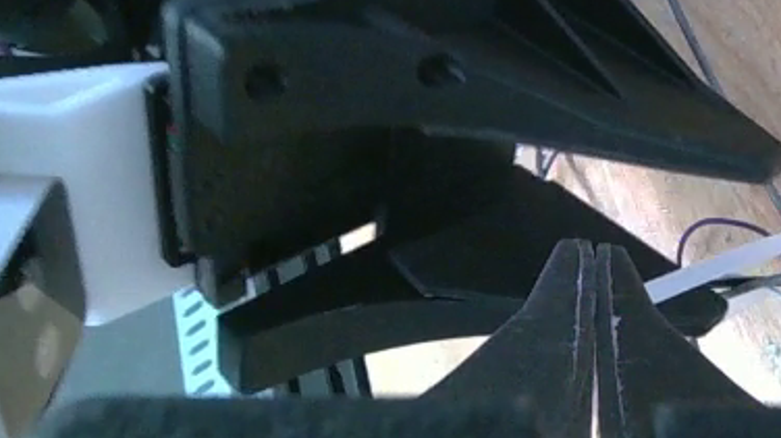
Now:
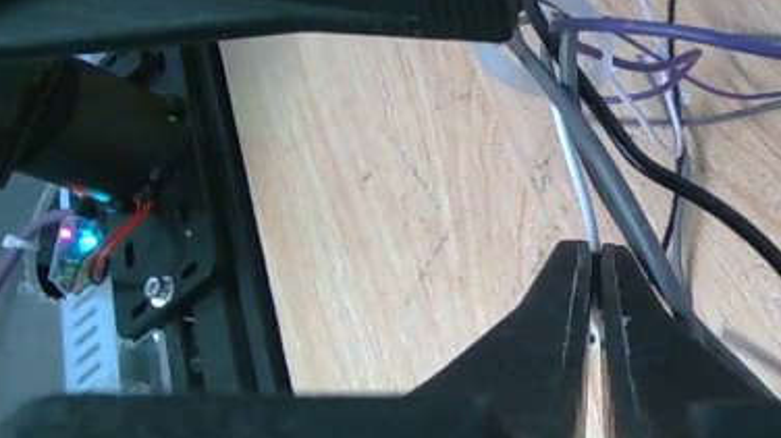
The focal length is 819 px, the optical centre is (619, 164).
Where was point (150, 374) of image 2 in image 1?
hidden
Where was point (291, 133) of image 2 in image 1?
out of view
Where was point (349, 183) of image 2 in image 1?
out of view
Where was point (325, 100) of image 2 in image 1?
out of view
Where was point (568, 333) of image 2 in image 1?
on the gripper
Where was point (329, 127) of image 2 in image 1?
out of view
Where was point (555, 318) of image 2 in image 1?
on the gripper
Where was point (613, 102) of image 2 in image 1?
out of view
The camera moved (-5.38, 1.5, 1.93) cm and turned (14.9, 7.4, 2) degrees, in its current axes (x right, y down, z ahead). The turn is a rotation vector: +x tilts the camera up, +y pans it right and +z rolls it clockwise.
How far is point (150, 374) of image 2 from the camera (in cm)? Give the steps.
In image 1: hidden, so can't triangulate
Depth by eye ≈ 38.1 cm
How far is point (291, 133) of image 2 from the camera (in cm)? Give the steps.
In image 1: out of view, so can't triangulate
Depth by eye ≈ 41.1 cm
